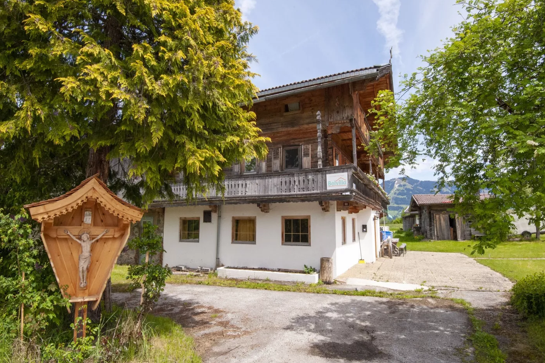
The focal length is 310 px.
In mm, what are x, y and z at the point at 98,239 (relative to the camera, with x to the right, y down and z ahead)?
(-2655, 878, 4760)

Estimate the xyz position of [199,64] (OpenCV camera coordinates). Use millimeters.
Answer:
(-1240, -1996, 5287)

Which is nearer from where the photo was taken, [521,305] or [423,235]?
[521,305]

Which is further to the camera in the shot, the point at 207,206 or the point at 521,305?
the point at 207,206

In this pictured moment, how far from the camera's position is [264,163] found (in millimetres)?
15260

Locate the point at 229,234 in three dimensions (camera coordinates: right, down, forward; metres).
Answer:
(-2.01, 2.45, 14.50)

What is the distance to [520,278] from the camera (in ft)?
38.8

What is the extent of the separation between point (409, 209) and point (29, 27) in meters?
42.7

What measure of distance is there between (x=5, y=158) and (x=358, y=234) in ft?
52.0

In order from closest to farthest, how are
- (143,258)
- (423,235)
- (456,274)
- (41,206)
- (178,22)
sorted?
(41,206), (178,22), (456,274), (143,258), (423,235)

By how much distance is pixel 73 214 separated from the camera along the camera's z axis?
4.74 meters

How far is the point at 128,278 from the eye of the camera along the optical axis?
5.14 m

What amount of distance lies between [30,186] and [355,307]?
27.1ft

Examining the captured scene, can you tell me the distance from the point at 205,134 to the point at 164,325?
4.00m

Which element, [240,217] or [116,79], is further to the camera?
[240,217]

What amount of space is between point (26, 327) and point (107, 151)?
338cm

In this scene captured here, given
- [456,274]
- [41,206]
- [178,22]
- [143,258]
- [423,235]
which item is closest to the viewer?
[41,206]

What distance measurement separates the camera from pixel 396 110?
715 centimetres

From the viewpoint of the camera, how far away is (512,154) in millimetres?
4979

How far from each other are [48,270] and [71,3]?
431cm

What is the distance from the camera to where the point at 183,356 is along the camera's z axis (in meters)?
4.95

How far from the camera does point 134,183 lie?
28.0 ft

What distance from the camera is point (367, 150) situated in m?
8.46
